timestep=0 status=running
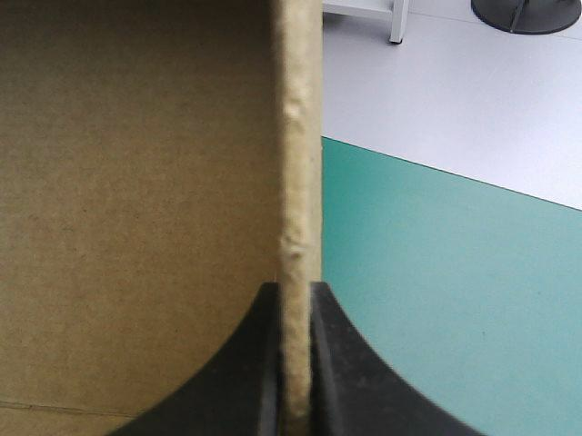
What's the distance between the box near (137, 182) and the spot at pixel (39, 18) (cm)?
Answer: 7.7
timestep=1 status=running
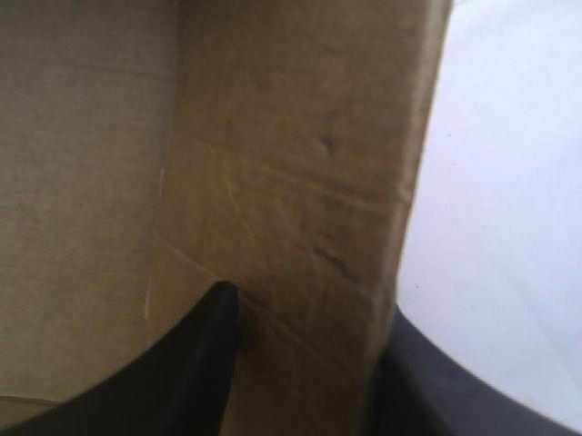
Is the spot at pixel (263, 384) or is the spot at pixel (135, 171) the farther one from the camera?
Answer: spot at pixel (135, 171)
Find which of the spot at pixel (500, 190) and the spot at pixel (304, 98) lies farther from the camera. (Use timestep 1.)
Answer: spot at pixel (500, 190)
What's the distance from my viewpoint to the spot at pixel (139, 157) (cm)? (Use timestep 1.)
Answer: 18.1
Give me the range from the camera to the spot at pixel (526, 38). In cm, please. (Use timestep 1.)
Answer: 18.8
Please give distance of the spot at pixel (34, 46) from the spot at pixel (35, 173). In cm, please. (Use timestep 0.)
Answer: 5.1
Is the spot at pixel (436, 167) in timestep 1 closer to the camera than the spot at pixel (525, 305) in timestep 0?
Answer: Yep.
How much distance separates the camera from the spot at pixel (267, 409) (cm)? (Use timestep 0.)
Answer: 6.6
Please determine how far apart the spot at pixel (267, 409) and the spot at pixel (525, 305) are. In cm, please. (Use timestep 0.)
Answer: 53.7
